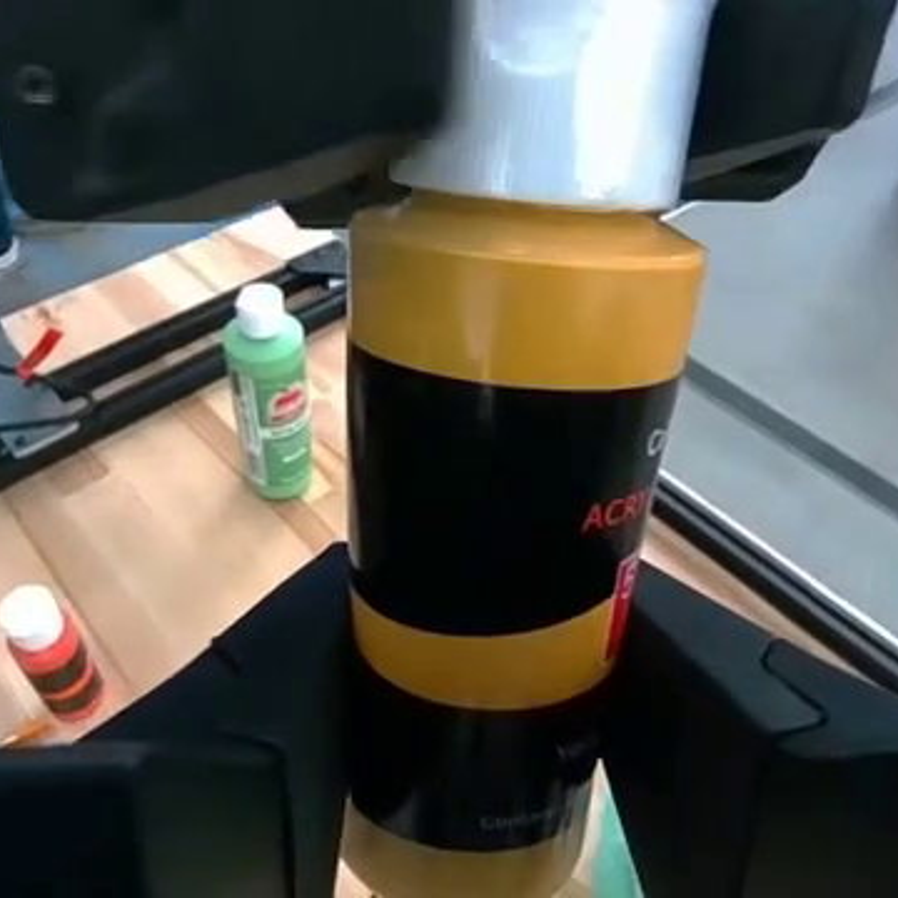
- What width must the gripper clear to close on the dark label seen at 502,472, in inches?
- Around 1.1 inches.
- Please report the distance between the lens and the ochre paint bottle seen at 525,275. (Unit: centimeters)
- Around 6.4 centimeters.
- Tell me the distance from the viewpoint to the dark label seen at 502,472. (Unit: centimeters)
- Around 7.1 centimeters.
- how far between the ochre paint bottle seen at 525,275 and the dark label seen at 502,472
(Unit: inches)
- Around 0.7 inches.
